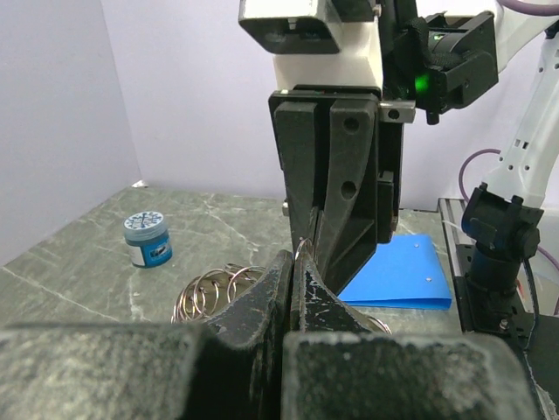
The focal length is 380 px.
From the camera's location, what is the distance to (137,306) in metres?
0.539

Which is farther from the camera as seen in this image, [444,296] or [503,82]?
[503,82]

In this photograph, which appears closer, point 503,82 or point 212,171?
point 503,82

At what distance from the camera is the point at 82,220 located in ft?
2.546

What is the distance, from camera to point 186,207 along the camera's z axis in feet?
2.636

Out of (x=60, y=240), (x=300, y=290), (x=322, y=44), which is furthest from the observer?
(x=60, y=240)

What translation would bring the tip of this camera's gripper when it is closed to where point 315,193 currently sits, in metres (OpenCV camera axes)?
(0.013, -0.027, 0.050)

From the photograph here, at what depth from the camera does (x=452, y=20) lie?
30.1 cm

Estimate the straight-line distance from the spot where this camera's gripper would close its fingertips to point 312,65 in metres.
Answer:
0.104

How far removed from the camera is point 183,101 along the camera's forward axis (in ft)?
2.755

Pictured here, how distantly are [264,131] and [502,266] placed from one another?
535 mm

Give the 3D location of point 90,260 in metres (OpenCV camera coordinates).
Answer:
(-0.311, 0.083, 0.649)

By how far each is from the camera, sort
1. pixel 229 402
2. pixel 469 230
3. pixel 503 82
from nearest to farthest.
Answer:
pixel 229 402 → pixel 469 230 → pixel 503 82

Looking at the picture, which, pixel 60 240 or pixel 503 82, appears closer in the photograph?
pixel 503 82

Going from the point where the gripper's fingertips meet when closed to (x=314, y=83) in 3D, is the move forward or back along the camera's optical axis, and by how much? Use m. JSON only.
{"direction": "forward", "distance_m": 0.050}

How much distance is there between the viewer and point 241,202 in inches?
32.06

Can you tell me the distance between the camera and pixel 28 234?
688mm

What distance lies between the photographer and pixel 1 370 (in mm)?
34

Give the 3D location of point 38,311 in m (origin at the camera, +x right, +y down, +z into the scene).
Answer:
(-0.329, 0.140, 0.542)

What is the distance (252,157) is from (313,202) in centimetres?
67.0

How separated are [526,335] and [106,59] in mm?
897

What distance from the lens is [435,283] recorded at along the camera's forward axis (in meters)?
0.509

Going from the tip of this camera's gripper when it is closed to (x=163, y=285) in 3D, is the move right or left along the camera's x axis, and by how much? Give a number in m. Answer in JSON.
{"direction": "left", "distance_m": 0.178}

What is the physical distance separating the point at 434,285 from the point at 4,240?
67.9 centimetres

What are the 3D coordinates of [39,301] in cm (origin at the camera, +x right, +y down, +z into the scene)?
(-33.8, 12.9, 55.9)

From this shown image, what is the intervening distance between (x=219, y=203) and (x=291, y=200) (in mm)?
622

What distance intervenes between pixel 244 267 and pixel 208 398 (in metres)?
0.574
